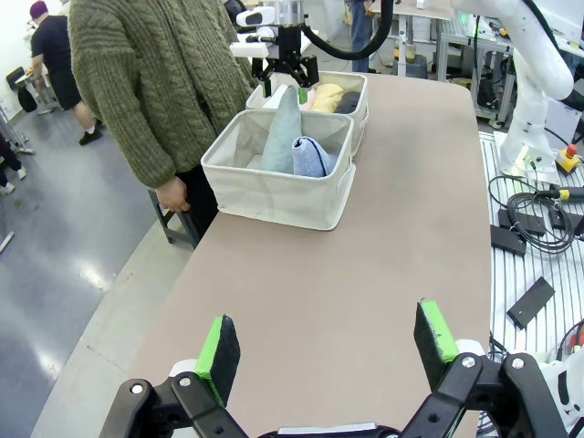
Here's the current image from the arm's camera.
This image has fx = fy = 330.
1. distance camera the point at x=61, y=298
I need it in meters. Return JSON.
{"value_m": 1.70}
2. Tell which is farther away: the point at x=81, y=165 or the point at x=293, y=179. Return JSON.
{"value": "point at x=81, y=165"}
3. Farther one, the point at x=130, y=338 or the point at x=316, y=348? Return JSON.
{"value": "point at x=130, y=338"}
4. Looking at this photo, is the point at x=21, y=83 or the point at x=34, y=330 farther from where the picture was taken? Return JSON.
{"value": "point at x=21, y=83"}
